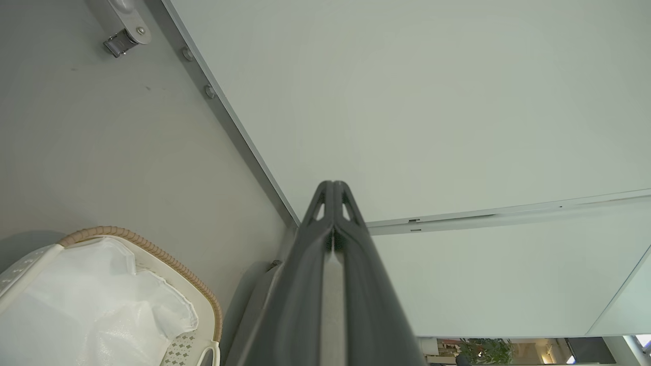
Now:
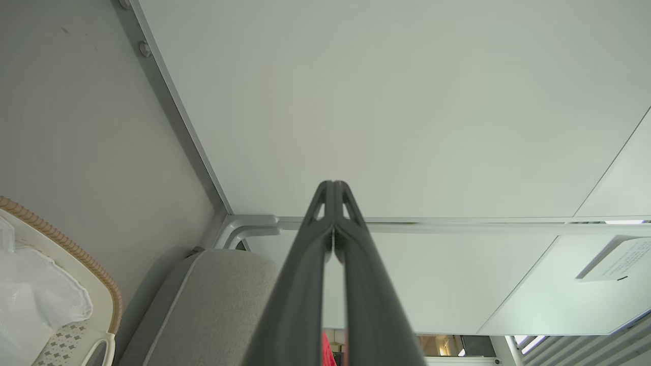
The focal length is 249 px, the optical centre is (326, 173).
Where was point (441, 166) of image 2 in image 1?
[514, 149]
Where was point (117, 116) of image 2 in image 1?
[197, 152]
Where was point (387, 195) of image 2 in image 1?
[457, 189]
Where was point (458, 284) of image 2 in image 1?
[557, 280]
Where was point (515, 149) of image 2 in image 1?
[603, 115]
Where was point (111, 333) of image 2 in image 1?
[215, 341]
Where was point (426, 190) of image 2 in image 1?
[502, 178]
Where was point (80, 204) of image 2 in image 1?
[178, 231]
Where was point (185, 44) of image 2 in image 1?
[243, 80]
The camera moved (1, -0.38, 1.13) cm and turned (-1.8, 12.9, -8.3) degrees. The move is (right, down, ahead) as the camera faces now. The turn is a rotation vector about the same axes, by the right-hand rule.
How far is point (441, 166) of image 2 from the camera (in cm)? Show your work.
In image 1: (514, 149)
Lens distortion: small
Without the rotation = (514, 149) rotated by (1.8, -12.9, 8.3) degrees = (440, 165)
Parallax in x = 440 - 441 = -1 px, too small to triangulate
Depth ≈ 66.8 cm
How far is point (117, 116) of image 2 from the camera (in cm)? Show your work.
In image 1: (197, 152)
Lens distortion: too large to triangulate
Depth ≈ 51.8 cm
